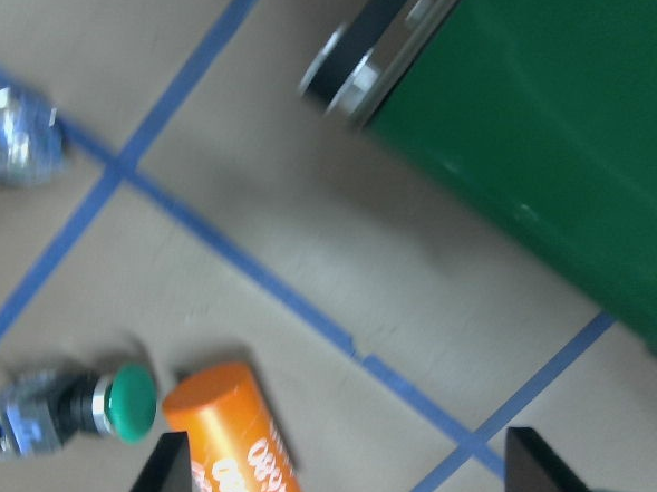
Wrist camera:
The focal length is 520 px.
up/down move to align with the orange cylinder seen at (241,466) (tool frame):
Down by 2.5 inches
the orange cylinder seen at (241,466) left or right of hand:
Left
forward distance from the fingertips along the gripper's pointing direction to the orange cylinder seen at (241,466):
4.0 inches
